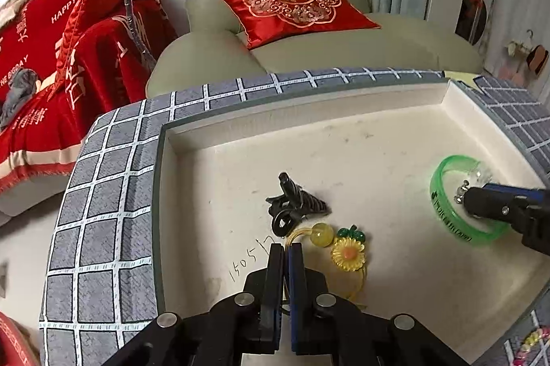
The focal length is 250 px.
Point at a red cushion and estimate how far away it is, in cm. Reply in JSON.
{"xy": [275, 7], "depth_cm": 58.0}
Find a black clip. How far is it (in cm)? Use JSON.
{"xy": [288, 208], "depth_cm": 13.7}
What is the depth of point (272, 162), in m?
0.18
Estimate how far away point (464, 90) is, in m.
0.20
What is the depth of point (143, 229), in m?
0.15
